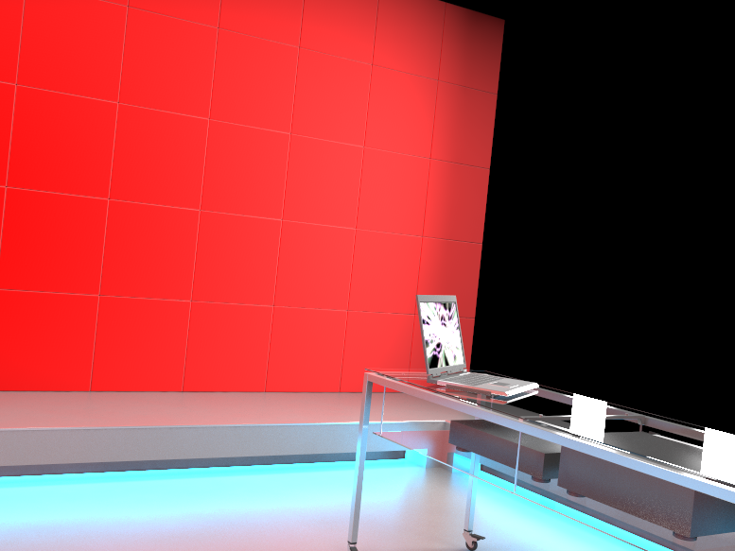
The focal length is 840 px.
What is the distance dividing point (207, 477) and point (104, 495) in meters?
0.55

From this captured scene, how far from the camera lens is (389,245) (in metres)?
5.22

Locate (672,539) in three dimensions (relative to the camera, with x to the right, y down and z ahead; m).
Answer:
(0.73, 0.63, 2.05)

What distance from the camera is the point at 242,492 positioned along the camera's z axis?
12.1ft

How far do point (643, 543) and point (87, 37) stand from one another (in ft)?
11.5

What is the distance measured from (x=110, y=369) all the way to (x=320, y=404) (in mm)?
1144

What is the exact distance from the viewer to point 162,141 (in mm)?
4406

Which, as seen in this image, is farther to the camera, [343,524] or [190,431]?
[190,431]

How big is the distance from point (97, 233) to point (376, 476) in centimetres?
187

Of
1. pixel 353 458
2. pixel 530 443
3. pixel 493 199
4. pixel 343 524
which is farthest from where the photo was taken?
pixel 493 199

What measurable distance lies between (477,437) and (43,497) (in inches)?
70.9

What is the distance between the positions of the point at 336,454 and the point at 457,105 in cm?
239

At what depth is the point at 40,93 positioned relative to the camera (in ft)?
13.3

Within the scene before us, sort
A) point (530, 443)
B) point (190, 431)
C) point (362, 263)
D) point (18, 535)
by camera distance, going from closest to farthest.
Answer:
point (530, 443) → point (18, 535) → point (190, 431) → point (362, 263)

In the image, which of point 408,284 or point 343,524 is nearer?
point 343,524

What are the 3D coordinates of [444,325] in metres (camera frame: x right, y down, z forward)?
(0.26, 0.17, 2.91)

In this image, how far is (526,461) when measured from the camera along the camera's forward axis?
2487 mm

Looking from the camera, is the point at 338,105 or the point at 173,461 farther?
the point at 338,105

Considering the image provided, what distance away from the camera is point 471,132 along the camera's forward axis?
550 centimetres

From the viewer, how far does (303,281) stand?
4.92m

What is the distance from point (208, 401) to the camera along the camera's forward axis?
14.4 ft

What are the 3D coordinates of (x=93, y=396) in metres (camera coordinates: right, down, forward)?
(-1.38, 0.61, 4.19)

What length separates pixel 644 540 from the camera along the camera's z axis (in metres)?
2.02
